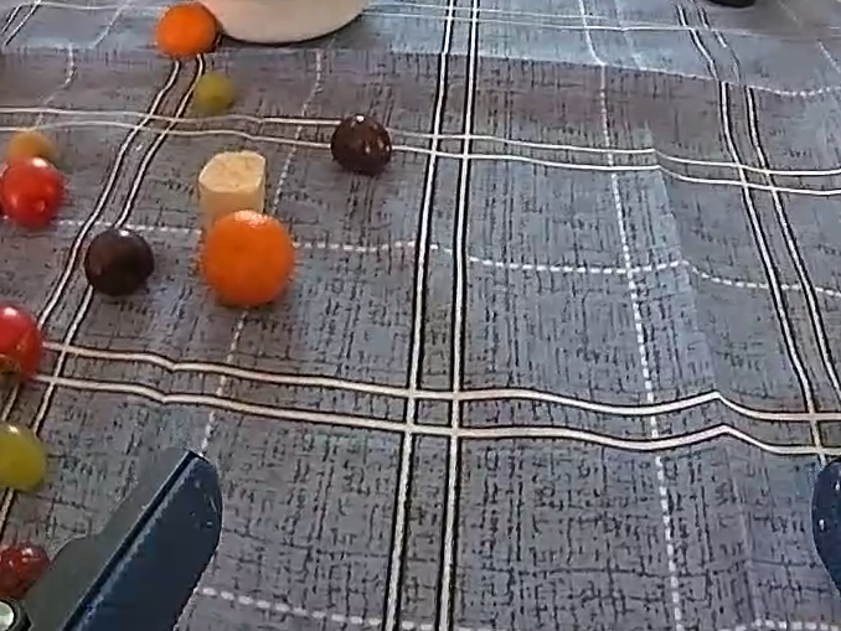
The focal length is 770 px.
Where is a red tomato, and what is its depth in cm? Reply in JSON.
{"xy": [6, 344], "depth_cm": 23.1}
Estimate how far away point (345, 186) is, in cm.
34.5
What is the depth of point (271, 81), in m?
0.400
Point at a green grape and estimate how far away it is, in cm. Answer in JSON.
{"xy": [13, 455], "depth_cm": 20.9}
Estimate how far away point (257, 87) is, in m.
0.395
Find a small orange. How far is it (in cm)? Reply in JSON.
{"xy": [247, 248], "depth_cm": 27.3}
